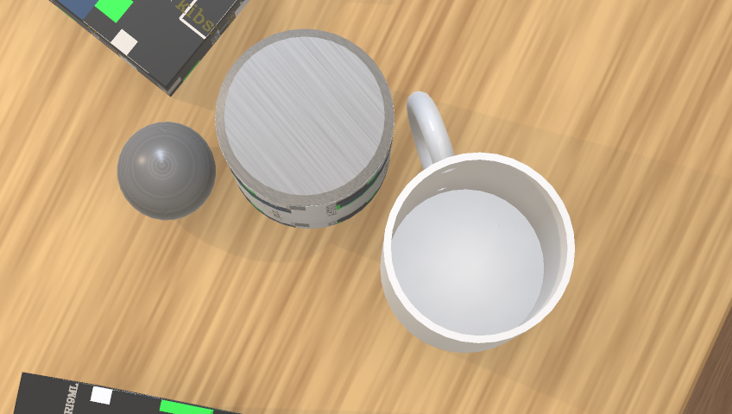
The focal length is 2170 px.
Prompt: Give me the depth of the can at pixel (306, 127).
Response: approximately 0.890 m

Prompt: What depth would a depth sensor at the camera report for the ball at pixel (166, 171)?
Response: approximately 0.954 m

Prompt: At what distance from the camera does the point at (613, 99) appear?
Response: approximately 1.003 m

